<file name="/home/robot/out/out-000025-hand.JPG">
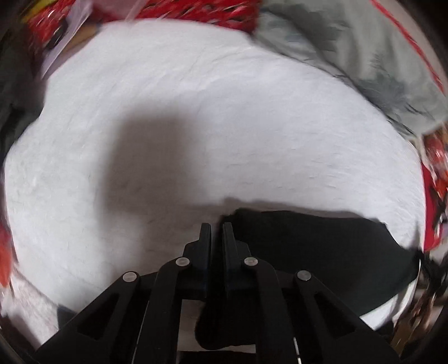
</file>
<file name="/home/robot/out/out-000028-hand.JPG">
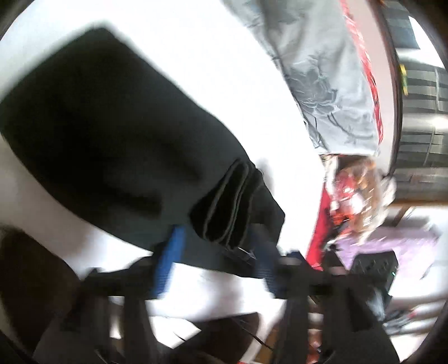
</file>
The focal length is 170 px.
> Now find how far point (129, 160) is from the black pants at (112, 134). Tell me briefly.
Around 27 mm.
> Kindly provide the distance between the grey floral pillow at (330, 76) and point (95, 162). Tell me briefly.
Approximately 471 mm.
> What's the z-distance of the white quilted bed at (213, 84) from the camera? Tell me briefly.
About 201 mm from the camera.
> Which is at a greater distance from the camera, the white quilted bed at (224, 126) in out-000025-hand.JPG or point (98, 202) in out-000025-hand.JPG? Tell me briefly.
the white quilted bed at (224, 126) in out-000025-hand.JPG
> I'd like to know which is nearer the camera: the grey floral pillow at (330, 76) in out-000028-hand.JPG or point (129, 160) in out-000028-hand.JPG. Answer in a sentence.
Point (129, 160) in out-000028-hand.JPG is closer.
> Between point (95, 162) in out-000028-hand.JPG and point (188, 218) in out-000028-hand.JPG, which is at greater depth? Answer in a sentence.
The more distant is point (188, 218) in out-000028-hand.JPG.
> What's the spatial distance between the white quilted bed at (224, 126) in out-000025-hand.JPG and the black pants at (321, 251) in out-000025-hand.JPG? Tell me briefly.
Approximately 163 mm.
